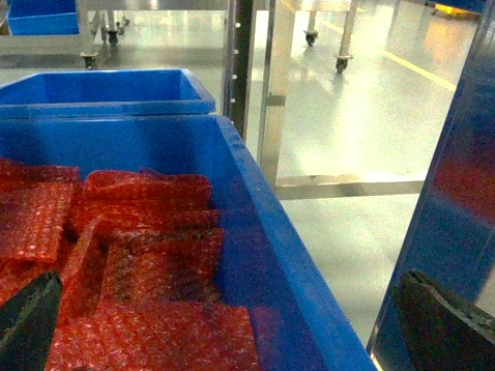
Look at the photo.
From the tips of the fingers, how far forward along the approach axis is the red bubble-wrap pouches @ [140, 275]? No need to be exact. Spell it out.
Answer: Twenty centimetres.
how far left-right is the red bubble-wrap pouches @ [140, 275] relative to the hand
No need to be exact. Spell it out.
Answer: Left five centimetres.
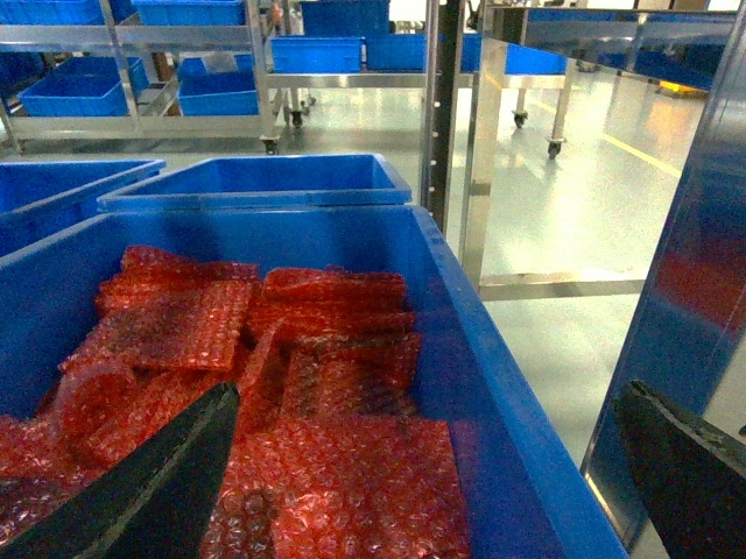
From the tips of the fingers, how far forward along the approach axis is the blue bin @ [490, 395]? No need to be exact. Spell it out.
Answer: Seven centimetres.
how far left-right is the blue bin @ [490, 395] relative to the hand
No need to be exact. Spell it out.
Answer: Right four centimetres.
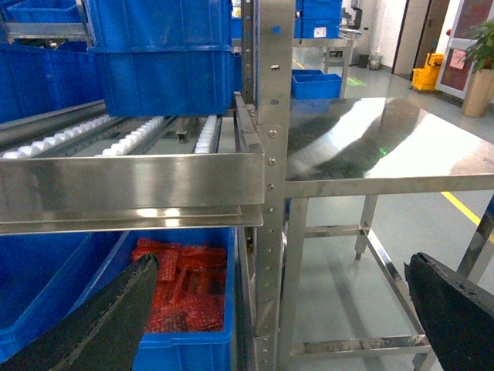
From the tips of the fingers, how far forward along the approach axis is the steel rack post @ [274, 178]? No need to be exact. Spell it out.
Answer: Forty centimetres.
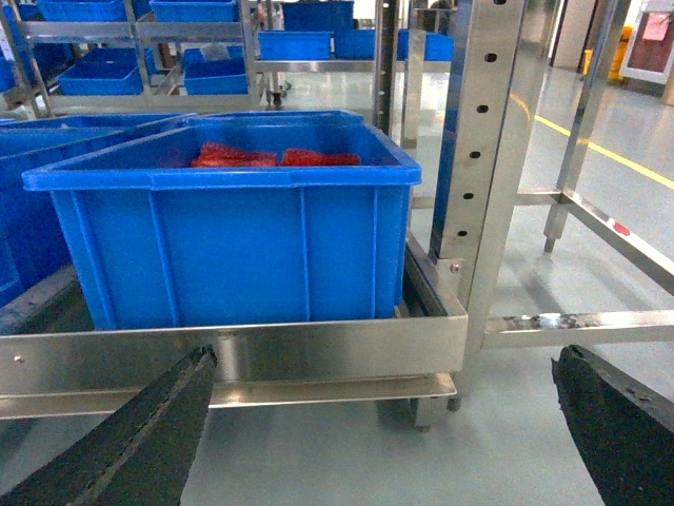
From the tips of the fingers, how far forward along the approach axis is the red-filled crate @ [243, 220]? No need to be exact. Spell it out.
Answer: Twenty-seven centimetres.
